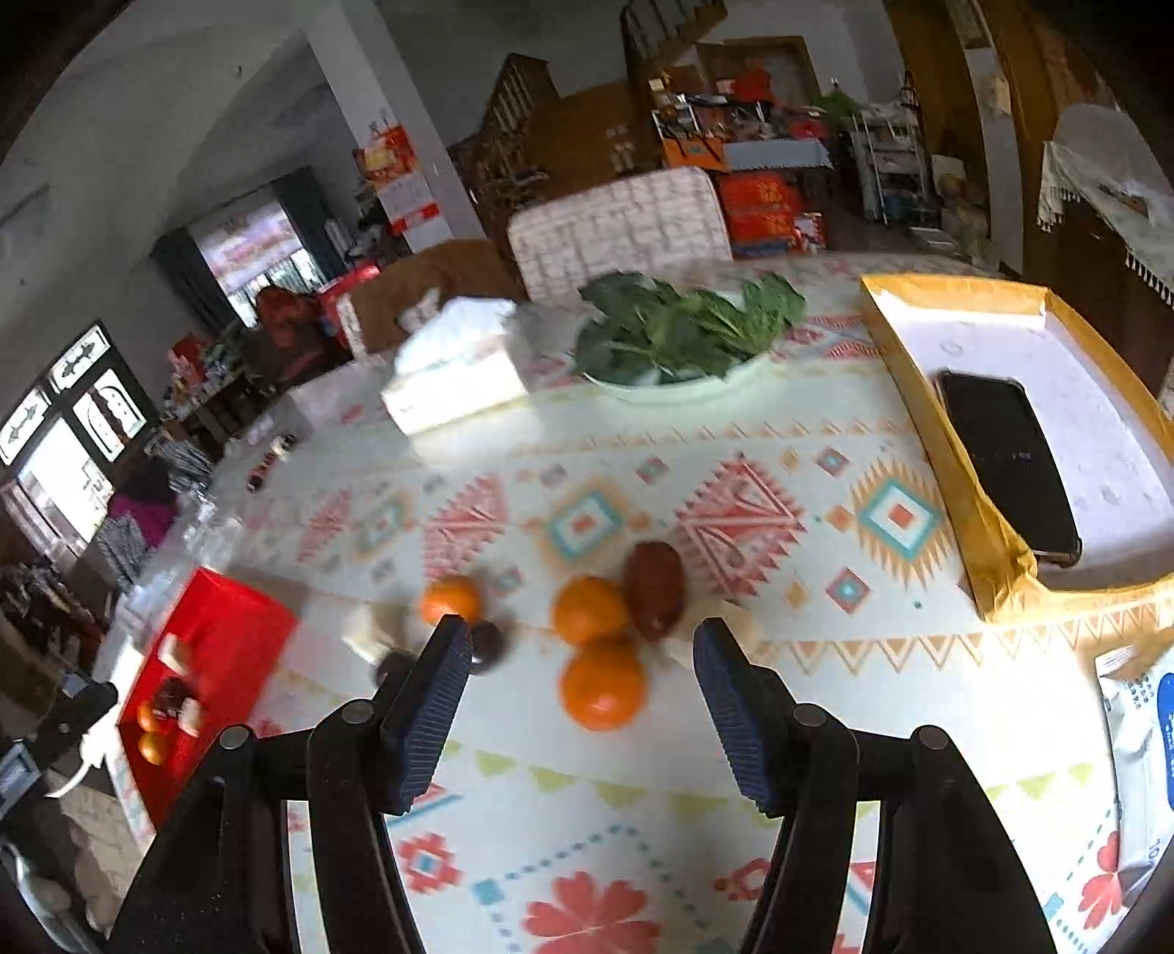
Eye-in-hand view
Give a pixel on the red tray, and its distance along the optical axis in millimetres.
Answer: (227,624), 333 mm
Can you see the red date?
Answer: yes
